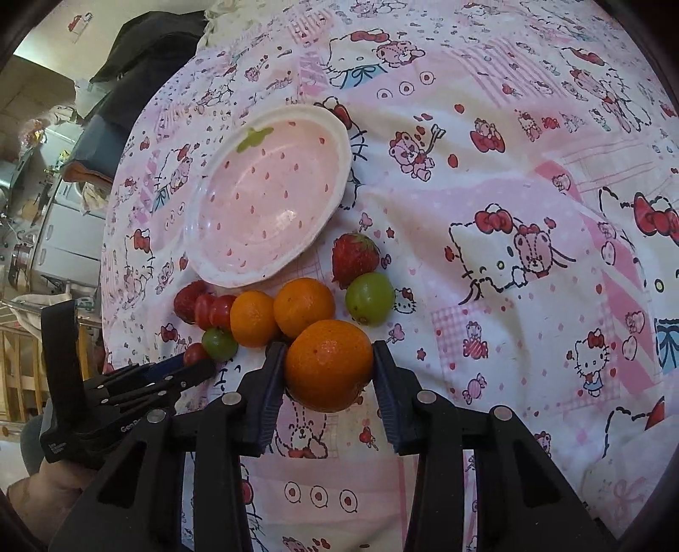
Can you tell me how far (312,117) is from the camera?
0.718ft

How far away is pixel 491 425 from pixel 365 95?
255 mm

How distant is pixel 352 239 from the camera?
16.2 cm

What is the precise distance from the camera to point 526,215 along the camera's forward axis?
0.11 meters

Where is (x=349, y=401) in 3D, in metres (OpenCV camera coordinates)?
(0.009, 0.051, 0.103)

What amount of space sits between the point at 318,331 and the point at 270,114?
10.01 inches

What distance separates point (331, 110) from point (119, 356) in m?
0.41

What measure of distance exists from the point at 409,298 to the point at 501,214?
77 mm

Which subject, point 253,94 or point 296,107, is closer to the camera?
point 296,107

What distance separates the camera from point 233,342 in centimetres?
21.3

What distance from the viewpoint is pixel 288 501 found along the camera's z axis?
0.14 metres

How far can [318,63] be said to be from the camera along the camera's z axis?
243 millimetres

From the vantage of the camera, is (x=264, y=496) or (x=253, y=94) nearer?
(x=264, y=496)

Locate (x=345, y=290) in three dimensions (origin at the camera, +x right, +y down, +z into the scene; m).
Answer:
(0.012, 0.006, 0.185)

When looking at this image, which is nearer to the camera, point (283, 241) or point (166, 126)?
point (283, 241)

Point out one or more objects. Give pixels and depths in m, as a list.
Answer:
- strawberry (354, 257): 0.161 m
- large tangerine (329, 365): 0.098 m

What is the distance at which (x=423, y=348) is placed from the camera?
14.3 cm

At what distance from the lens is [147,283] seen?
0.31 meters
